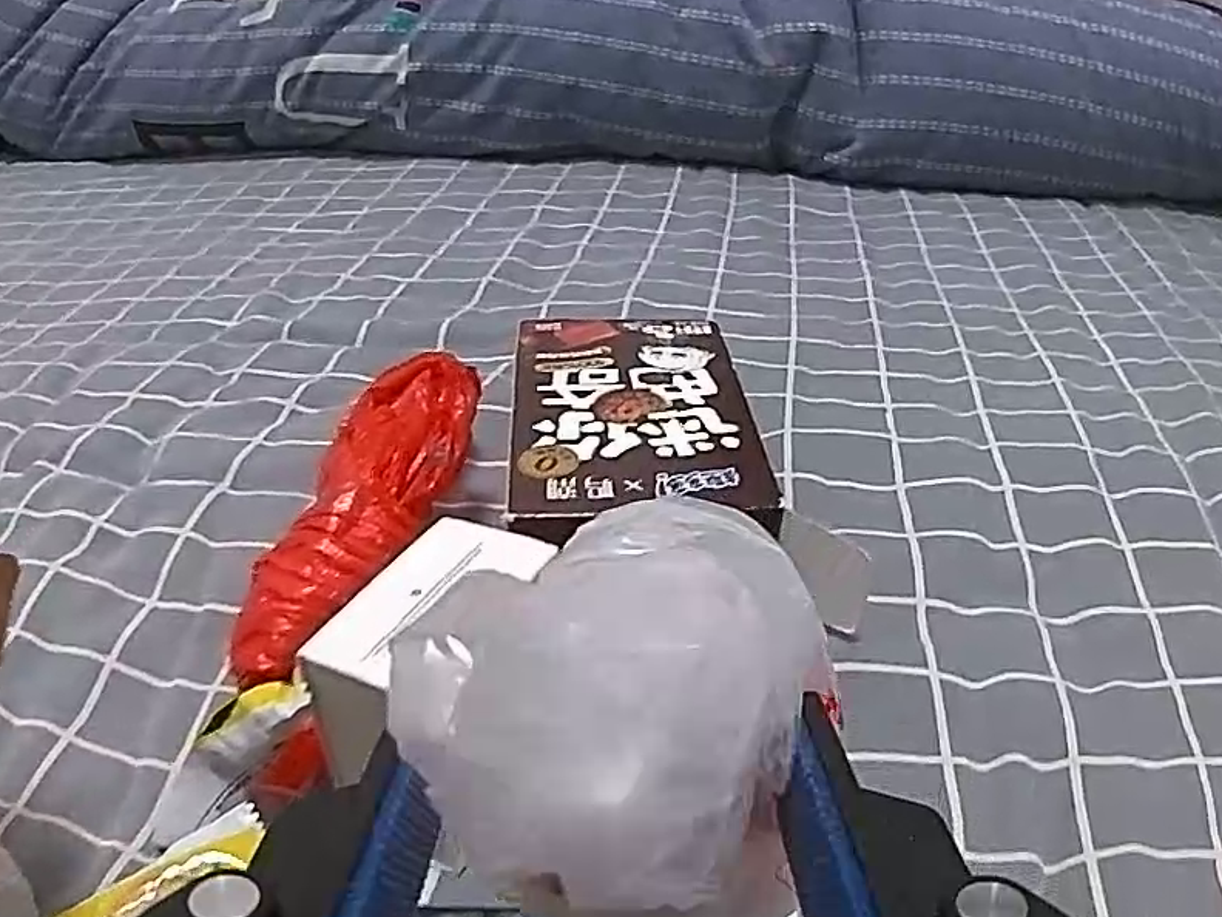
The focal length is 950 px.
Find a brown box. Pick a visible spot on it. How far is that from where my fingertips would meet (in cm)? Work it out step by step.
Where the fingertips would meet: pixel (624, 752), depth ≈ 12.9 cm
Brown box: pixel (624, 406), depth ≈ 36.0 cm
Forward = object depth - fingertip depth = 36.0 - 12.9 = 23.1 cm
Right of the fingertips ≈ 0.2 cm
Down from the fingertips ≈ -6.8 cm
Total distance = √(forward² + right² + down²) = √(23.1² + 0.2² + (-6.8)²) = 24.1 cm
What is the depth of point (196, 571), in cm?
35.7
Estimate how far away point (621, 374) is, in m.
0.381
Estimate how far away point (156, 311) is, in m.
0.584
